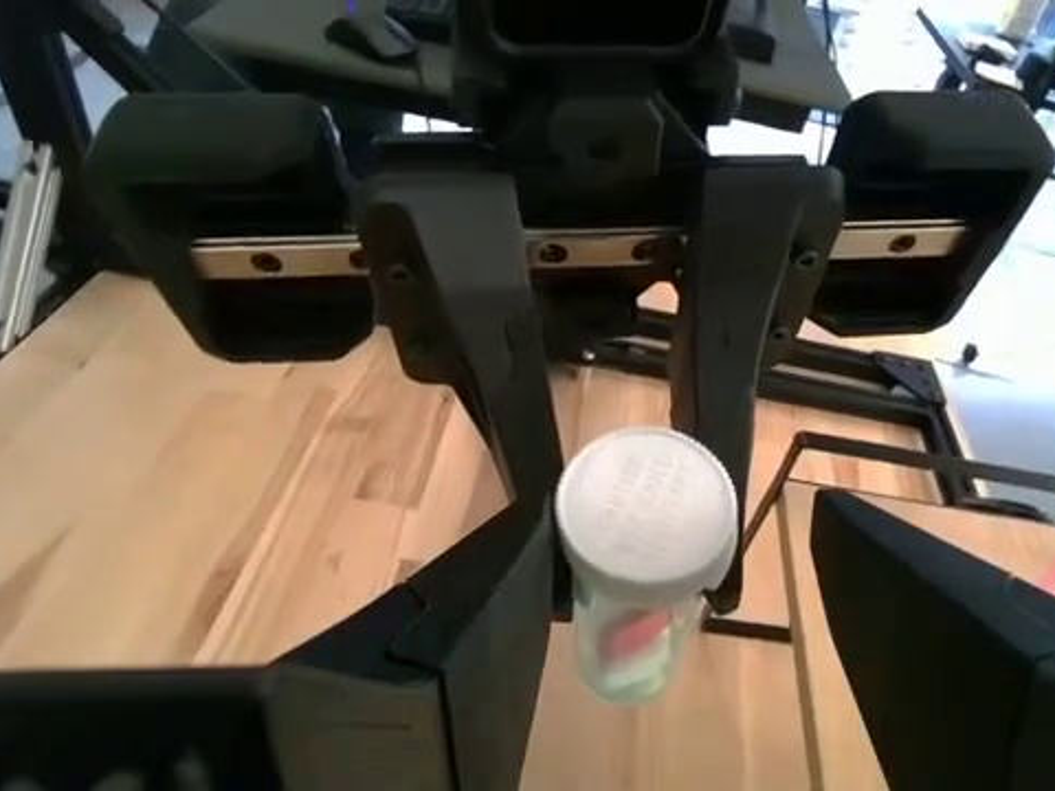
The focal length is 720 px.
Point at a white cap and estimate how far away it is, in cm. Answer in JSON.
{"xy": [645, 495], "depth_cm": 9.9}
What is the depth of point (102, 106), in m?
0.53
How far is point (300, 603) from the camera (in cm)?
41.4
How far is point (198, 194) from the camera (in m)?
0.13
